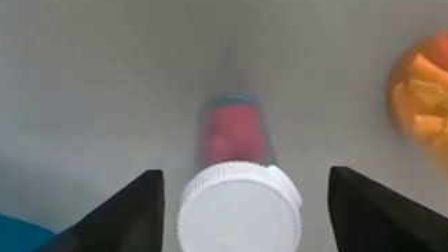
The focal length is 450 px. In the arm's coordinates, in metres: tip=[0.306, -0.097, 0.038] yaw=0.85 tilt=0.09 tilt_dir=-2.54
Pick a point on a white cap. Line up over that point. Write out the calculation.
White cap: pixel (238, 229)
Spot straight below the gripper: (256, 192)
Gap right in the picture ≈ -0.004 m
Gap up in the picture ≈ -0.003 m
Picture right, in the arm's axes = (cos(yaw), sin(yaw)) = (cos(0.85), sin(0.85)) = (0.660, 0.751)
Picture up, in the arm's axes = (-sin(yaw), cos(yaw)) = (-0.751, 0.660)
Move = gap right * picture right + gap up * picture up = -0.004 * (0.660, 0.751) + (-0.003) * (-0.751, 0.660) = (0.000, -0.005) m
New position = tip + move = (0.306, -0.097) + (0.000, -0.005) = (0.306, -0.102) m
Distance to move = sqrt(0.000^2 + (-0.005)^2) = 0.005 m
Lined up to begin with (within 0.02 m)? 0.005 < 0.02, so yes
